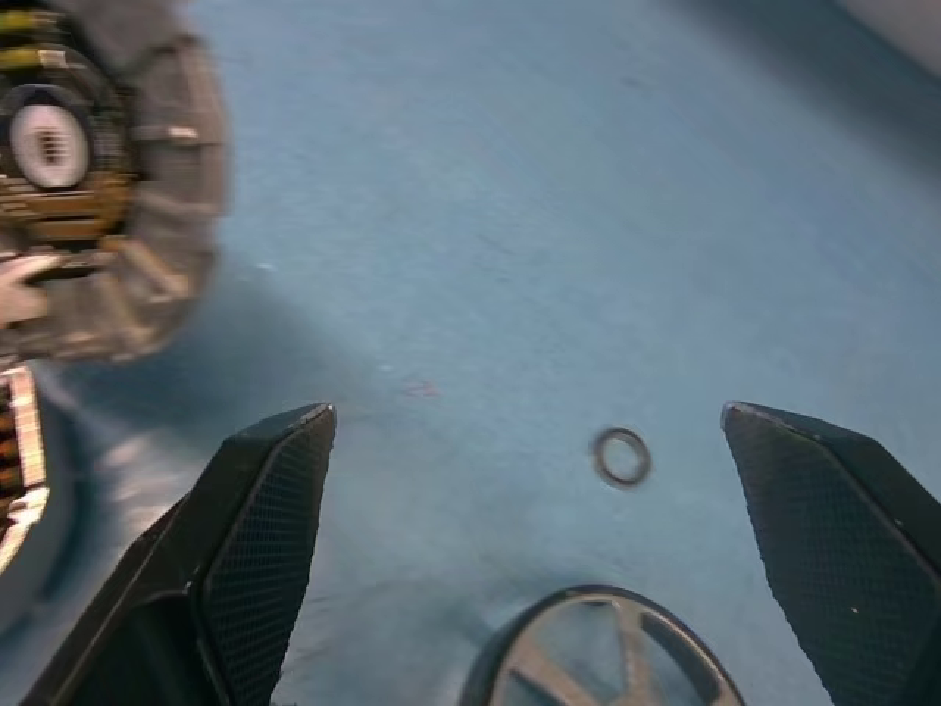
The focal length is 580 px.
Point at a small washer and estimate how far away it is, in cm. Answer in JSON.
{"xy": [621, 455], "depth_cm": 23.0}
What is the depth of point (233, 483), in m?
0.07
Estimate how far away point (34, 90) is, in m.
0.12
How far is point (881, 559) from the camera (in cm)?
6.7
